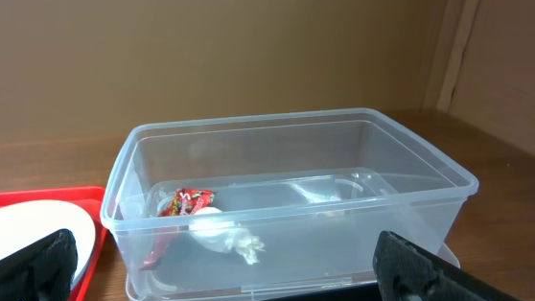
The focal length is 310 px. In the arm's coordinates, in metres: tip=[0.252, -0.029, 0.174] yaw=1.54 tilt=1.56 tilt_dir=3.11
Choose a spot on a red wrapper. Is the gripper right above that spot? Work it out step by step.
Red wrapper: pixel (193, 198)
Going straight down, the gripper lands: below the picture
Offset right in the picture ≈ -0.049 m
Offset up in the picture ≈ 0.247 m
Picture right, in the arm's axes = (cos(yaw), sin(yaw)) = (cos(1.54), sin(1.54)) = (0.031, 1.000)
Picture up, in the arm's axes = (-sin(yaw), cos(yaw)) = (-1.000, 0.031)
Move = offset right × picture right + offset up × picture up = -0.049 × (0.031, 1.000) + 0.247 × (-1.000, 0.031) = (-0.249, -0.041) m
New position = tip + move = (0.252, -0.029) + (-0.249, -0.041) = (0.003, -0.070) m
Length of the move = √((-0.249)² + (-0.041)²) = 0.252 m
Lined up (within 0.02 m)? 0.252 ≥ 0.02, so no
